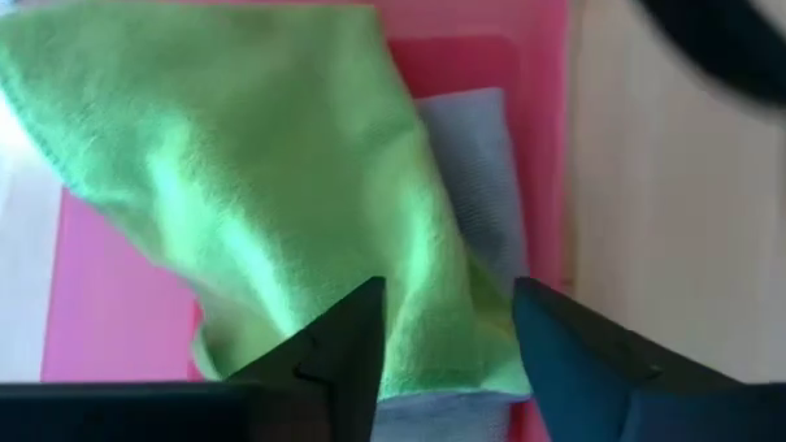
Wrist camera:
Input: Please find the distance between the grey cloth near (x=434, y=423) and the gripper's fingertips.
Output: The gap is 0.086 metres.
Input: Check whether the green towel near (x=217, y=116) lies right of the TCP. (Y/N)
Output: N
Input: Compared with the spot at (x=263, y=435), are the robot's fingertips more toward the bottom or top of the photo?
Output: The robot's fingertips are nearer the top of the photo than the spot at (x=263, y=435).
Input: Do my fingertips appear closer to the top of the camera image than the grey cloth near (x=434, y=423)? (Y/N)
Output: Y.
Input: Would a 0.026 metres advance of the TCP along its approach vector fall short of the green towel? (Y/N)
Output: Y
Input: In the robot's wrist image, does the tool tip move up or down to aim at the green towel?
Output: Should be up.
